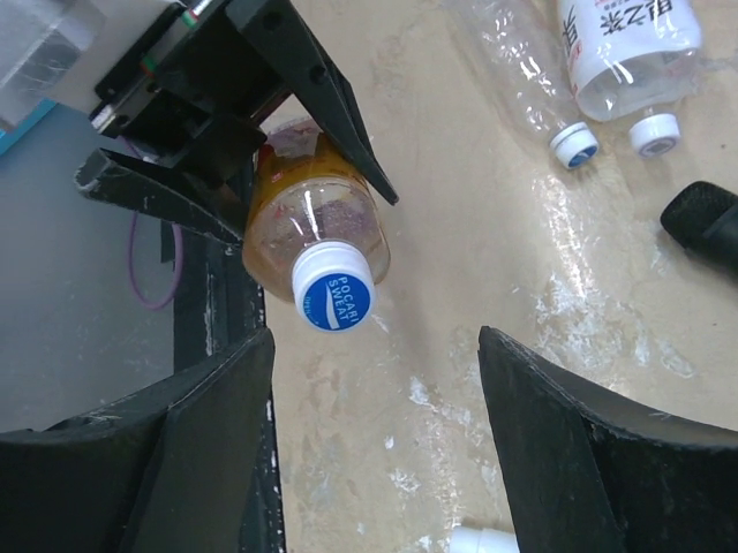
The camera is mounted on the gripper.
**Question:** Rebuilding this photo as paper cutout layers, should the white cap at x=331, y=273 be placed behind the black microphone?
**Answer:** no

**Question:** Would a left-to-right scan of this photo reach the black microphone before the white cap at x=331, y=273?
**Answer:** no

**Question:** For someone standing in front of the camera and facing it, is the black microphone to their left or right?
**Answer:** left

**Question:** Does reaching the white cap at x=331, y=273 with the camera take a longer move than reaching the white tube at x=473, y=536?
**Answer:** no

**Question:** To put the white tube on the opposite side of the white cap at x=331, y=273 in the camera's view, should it be moved right or left?
**Answer:** left

